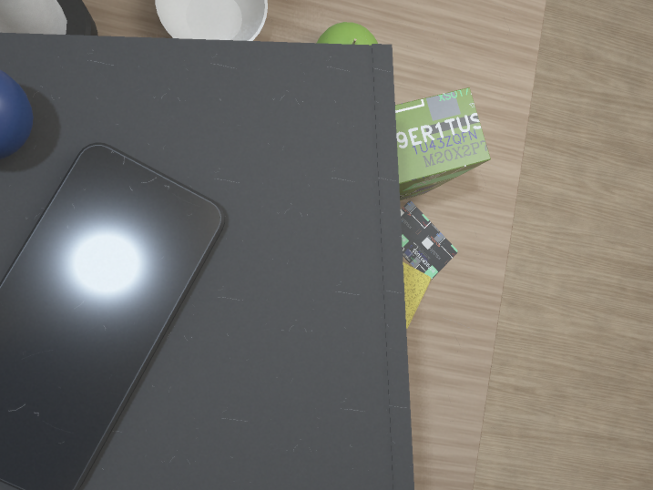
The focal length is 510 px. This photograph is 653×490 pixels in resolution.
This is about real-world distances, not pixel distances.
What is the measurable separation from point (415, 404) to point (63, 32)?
0.554 m

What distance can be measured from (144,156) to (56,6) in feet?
1.169

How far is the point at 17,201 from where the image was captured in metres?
0.243

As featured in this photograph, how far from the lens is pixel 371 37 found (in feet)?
1.801

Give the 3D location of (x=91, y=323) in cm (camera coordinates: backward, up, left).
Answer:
(-23.6, -3.7, 10.9)

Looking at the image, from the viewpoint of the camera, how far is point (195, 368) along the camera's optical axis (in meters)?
0.250

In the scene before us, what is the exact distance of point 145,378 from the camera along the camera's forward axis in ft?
0.806

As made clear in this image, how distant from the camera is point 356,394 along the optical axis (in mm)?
261

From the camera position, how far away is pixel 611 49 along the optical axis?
1.408 meters

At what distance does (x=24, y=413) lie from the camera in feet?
0.750

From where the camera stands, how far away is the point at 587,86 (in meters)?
1.388

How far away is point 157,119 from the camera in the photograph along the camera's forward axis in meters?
0.256

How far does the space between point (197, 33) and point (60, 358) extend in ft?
1.490

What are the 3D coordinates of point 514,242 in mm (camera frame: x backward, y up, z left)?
(-1319, 5, -489)

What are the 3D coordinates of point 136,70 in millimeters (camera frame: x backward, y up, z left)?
(-257, 88, 96)

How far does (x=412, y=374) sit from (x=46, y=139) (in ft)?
1.521
